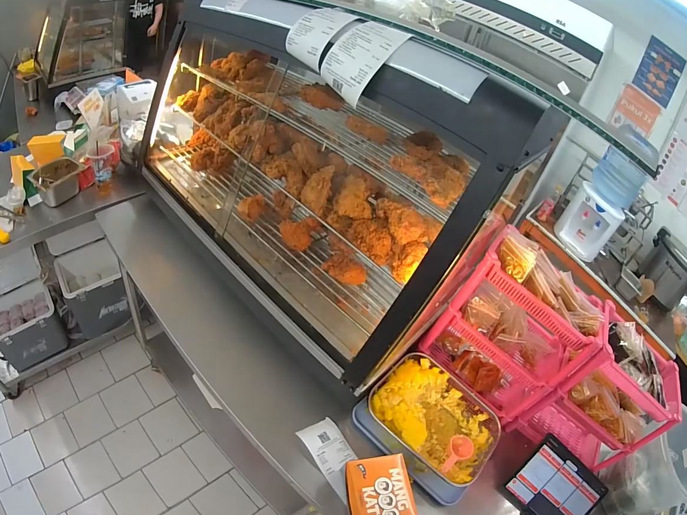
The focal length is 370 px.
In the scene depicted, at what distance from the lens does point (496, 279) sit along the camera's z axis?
639 millimetres

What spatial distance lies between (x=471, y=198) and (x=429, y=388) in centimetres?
45.9

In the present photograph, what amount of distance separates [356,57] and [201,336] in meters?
0.728

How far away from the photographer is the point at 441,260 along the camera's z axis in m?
0.516

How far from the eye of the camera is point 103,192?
100.2 centimetres

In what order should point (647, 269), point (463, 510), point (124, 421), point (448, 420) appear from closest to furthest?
point (463, 510)
point (448, 420)
point (124, 421)
point (647, 269)

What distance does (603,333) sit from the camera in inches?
22.37

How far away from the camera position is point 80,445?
1098 millimetres

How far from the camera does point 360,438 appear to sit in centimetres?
69.1

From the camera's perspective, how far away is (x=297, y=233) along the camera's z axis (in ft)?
2.513

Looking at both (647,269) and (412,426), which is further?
(647,269)

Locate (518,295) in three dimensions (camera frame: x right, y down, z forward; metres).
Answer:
(0.327, 0.068, 0.625)

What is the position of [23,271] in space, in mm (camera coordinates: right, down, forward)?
(-1357, 42, 1113)

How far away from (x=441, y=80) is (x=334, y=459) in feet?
2.187

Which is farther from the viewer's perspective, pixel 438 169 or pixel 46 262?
pixel 46 262

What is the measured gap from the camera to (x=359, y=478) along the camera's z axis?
0.549 metres

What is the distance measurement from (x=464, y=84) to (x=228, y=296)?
670mm

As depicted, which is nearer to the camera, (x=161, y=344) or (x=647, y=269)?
(x=161, y=344)

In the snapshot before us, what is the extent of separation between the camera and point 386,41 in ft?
1.563

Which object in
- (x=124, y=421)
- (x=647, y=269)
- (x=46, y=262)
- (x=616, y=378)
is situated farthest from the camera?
(x=647, y=269)

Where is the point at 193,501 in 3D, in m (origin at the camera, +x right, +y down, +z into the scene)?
(-0.578, 0.957, 1.110)

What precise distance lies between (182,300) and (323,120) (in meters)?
0.568

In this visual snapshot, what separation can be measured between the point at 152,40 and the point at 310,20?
4.491 metres
